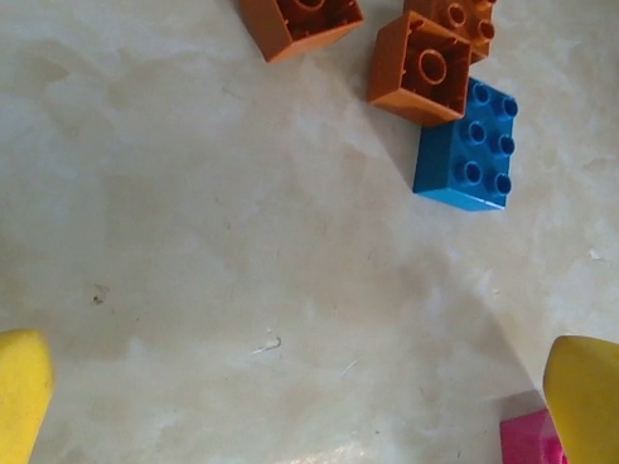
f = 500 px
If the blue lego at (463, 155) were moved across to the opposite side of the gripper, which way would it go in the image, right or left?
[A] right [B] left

B

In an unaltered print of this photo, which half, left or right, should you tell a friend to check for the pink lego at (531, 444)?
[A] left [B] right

B

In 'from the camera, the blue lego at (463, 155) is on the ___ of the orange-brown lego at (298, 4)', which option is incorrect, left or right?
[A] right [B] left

B

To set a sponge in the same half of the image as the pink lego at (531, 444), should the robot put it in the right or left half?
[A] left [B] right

B

